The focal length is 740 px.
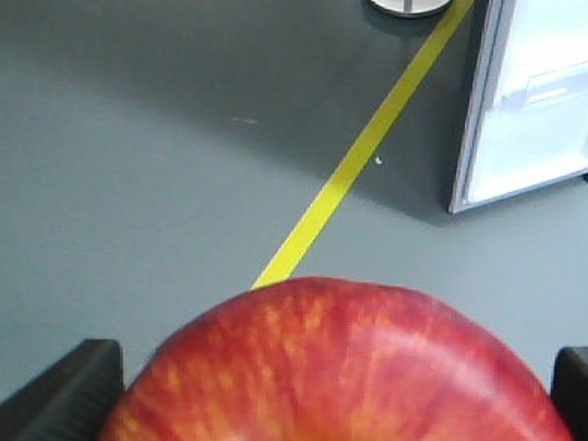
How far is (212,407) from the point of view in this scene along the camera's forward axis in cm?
9.5

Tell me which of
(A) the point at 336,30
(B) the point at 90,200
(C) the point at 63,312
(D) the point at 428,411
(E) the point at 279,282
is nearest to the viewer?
(D) the point at 428,411

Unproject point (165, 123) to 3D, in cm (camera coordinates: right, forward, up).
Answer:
(-31.7, 186.1, 24.0)

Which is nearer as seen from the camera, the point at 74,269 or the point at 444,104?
the point at 74,269

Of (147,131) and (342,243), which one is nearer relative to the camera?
(342,243)

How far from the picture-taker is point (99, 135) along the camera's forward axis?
1.849 metres

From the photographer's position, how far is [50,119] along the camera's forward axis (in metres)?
1.895

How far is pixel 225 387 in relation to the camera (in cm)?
9.7

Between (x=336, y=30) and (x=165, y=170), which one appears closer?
(x=165, y=170)

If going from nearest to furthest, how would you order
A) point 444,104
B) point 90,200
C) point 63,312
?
point 63,312
point 90,200
point 444,104

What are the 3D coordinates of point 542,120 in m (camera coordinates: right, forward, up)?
(0.481, 1.414, 0.194)

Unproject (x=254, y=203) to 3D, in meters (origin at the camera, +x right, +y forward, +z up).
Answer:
(-0.090, 1.680, 0.039)

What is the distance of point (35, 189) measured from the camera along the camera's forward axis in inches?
68.90

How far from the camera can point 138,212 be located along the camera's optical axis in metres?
1.688

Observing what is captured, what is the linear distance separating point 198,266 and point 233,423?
150.3 centimetres

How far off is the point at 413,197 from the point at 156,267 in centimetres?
58.2

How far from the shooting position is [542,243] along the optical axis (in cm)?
155.6

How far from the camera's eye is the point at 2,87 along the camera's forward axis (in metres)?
1.985

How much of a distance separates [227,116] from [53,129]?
42.4 cm

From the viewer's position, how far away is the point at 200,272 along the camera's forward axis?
1.574 metres

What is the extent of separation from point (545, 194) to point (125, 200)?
94.9cm

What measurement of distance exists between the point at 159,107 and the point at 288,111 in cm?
32.8

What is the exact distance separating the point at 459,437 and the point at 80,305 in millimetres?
1525
